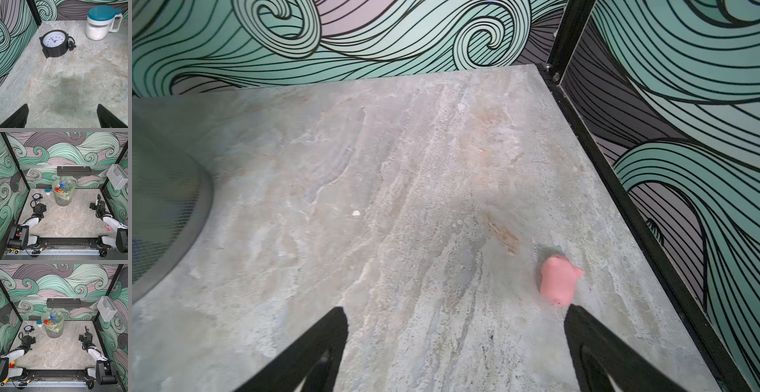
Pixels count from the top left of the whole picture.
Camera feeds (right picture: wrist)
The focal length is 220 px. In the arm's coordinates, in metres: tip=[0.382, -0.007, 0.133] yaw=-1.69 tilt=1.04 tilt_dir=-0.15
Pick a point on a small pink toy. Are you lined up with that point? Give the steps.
Small pink toy: at (558, 282)
Where the gripper would land if lowered vertically: (447, 333)
Offset right in the image: about 0.103 m
Offset up in the image: about 0.035 m
Image right, in the arm's axes = (cos(yaw), sin(yaw)) = (cos(-1.69), sin(-1.69)) = (-0.119, -0.993)
Image up, in the arm's axes = (-sin(yaw), cos(yaw)) = (0.993, -0.119)
Move = offset right * image right + offset up * image up = 0.103 * (-0.119, -0.993) + 0.035 * (0.993, -0.119) = (0.022, -0.106) m
Target = tip + move = (0.382, -0.007) + (0.022, -0.106) = (0.404, -0.113) m
Distance to move = sqrt(0.022^2 + (-0.106)^2) = 0.108 m
Lined up (within 0.02 m)? 0.108 >= 0.02, so no
